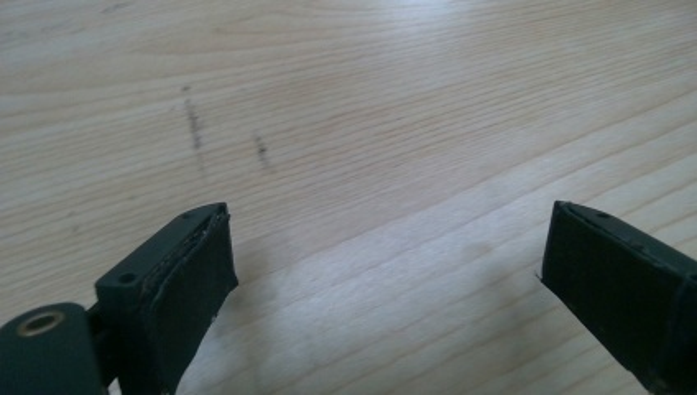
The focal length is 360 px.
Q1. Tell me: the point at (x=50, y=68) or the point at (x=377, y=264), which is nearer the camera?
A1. the point at (x=377, y=264)

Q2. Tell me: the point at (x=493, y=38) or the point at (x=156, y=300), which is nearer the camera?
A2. the point at (x=156, y=300)

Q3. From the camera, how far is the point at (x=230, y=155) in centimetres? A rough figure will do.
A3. 13 cm

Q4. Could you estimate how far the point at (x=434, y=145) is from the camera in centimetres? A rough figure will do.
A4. 13 cm

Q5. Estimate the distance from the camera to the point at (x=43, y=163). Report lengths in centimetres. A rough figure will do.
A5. 12 cm

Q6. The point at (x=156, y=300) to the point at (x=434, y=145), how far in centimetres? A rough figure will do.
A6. 10 cm

